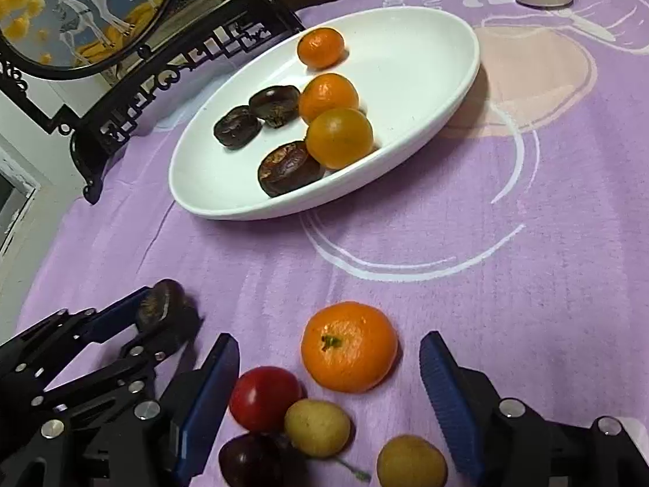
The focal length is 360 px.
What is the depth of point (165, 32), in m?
1.02
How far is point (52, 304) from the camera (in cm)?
33.2
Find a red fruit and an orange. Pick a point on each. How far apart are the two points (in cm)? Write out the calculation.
Red fruit: pixel (266, 398), depth ~ 13.5 cm
Orange: pixel (349, 346), depth ~ 12.9 cm
Gap across the image ~ 4.2 cm
Depth gap = 13.5 - 12.9 = 0.6 cm
Distance = sqrt(gap across the image**2 + depth gap**2) = sqrt(4.2**2 + 0.6**2) = 4.2 cm
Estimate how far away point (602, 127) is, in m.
0.15
